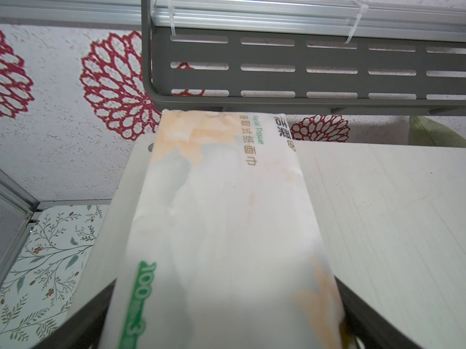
Toward the top board at (x=418, y=226), the grey slotted rack at (x=313, y=81) must move in the image in this vertical direction: down.
Best lateral move for the gripper to line up with the grey slotted rack at (x=313, y=81): right.
direction to move the top board at (x=418, y=226) to reach the grey slotted rack at (x=313, y=81), left or right: left
the top board at (x=418, y=226) is the destination; in depth from the camera, the grey slotted rack at (x=313, y=81) goes closer
